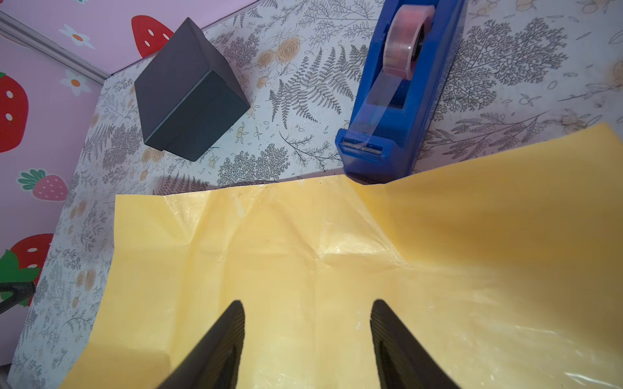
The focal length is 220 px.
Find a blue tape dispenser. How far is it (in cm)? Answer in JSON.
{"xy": [418, 31], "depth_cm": 15.2}
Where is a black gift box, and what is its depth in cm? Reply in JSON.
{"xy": [191, 100], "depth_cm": 27.4}
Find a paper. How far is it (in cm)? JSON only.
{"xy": [483, 243], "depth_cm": 14.8}
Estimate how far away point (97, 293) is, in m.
0.39
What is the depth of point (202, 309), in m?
0.27
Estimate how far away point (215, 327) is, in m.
0.08
